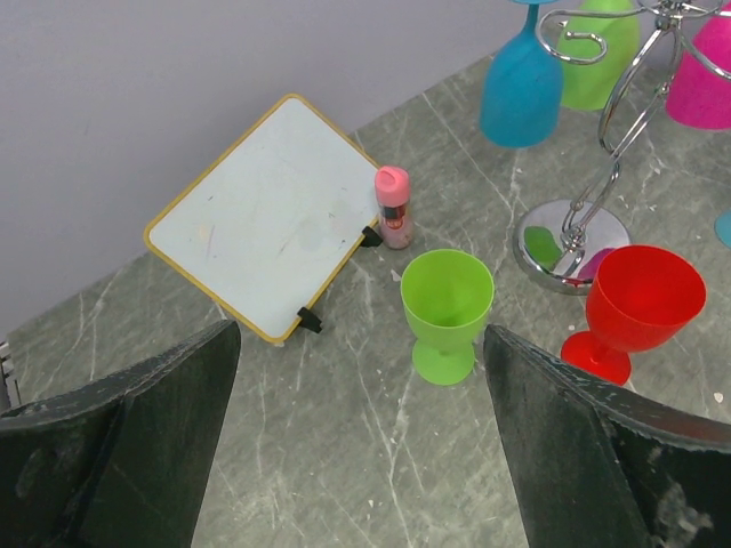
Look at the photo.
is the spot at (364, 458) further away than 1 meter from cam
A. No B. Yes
A
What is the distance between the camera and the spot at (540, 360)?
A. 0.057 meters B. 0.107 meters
B
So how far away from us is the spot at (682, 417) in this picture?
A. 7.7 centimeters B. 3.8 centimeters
A
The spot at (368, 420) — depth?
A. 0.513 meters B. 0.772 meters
A
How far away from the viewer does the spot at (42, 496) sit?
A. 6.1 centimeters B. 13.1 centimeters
A
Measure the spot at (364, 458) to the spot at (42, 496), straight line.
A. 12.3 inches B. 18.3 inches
B
